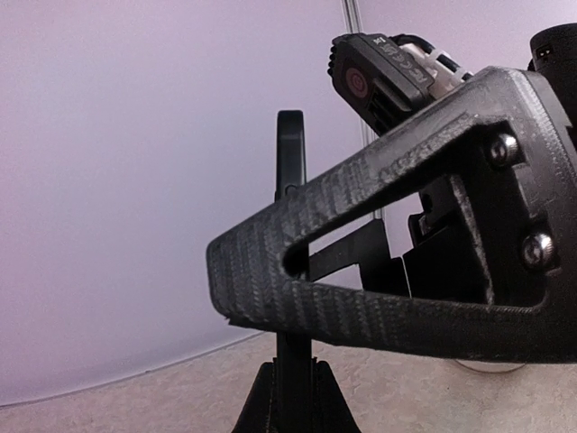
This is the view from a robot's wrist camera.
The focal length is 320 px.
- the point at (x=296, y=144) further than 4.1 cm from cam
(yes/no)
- yes
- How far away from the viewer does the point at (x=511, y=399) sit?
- It's roughly 32.8 cm from the lens.
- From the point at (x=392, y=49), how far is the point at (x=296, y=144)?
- ~7.6 cm
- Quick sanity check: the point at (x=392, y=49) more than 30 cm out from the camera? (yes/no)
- no
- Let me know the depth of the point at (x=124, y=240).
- Close to 52.1 cm.
